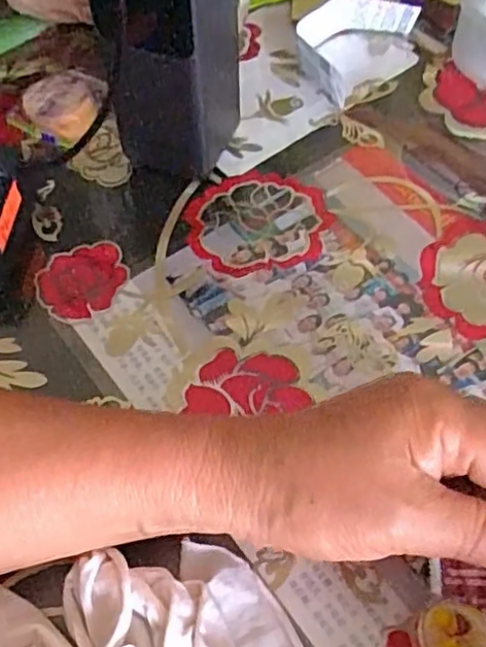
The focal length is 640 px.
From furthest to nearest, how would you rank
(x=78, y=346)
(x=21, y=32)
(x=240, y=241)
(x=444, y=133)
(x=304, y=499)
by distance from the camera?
1. (x=21, y=32)
2. (x=444, y=133)
3. (x=240, y=241)
4. (x=78, y=346)
5. (x=304, y=499)

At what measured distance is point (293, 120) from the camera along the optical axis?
0.402m

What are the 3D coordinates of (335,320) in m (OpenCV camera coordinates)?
(0.045, 0.000, 0.321)

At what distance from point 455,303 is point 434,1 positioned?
0.206 m

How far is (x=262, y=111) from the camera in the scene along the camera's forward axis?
0.402 meters

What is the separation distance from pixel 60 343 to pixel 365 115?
0.219 meters

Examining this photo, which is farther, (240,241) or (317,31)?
(317,31)

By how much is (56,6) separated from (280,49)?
0.145 meters

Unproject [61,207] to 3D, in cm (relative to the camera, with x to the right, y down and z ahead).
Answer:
(-10.1, -6.2, 37.0)

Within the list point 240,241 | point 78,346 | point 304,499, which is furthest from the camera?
point 240,241

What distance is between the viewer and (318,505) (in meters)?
0.193

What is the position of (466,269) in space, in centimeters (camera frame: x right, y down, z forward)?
(11.2, -2.5, 33.7)

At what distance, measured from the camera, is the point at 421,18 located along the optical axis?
431mm

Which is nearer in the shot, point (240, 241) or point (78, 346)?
point (78, 346)

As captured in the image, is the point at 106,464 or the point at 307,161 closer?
the point at 106,464

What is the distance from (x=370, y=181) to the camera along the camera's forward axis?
37.1 cm

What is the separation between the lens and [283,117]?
404 millimetres

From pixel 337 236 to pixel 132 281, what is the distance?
0.109 metres

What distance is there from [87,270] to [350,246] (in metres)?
0.137

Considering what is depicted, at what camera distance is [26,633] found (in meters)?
0.223

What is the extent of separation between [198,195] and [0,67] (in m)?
0.170

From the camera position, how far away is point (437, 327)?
31.8 centimetres

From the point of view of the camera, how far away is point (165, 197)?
370mm
